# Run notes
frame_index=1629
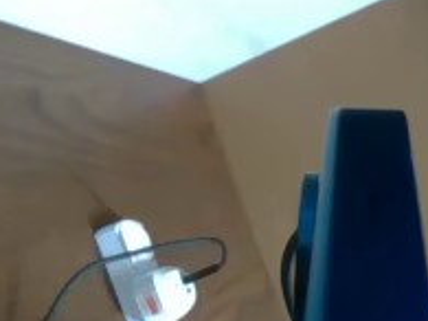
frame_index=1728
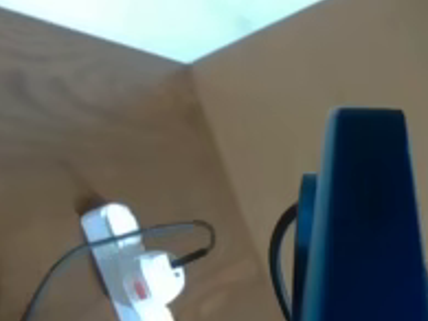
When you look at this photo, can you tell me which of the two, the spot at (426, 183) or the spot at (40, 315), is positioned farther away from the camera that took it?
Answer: the spot at (426, 183)
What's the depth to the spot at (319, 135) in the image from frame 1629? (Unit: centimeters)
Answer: roughly 106.6 cm
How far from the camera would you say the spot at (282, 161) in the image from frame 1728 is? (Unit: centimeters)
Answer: roughly 107.1 cm
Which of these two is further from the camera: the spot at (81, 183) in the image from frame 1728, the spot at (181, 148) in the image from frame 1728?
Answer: the spot at (181, 148) in the image from frame 1728
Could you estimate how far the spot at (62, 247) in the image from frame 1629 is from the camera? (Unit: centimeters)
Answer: roughly 66.0 cm
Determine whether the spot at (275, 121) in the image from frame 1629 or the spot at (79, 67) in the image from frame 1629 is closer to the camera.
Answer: the spot at (79, 67) in the image from frame 1629
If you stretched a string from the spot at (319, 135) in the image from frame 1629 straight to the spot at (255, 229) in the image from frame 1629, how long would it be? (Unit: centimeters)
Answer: roughly 17.6 cm
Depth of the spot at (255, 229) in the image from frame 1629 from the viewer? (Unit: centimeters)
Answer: roughly 110.5 cm
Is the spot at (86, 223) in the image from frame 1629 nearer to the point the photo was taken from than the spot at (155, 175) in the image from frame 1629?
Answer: yes
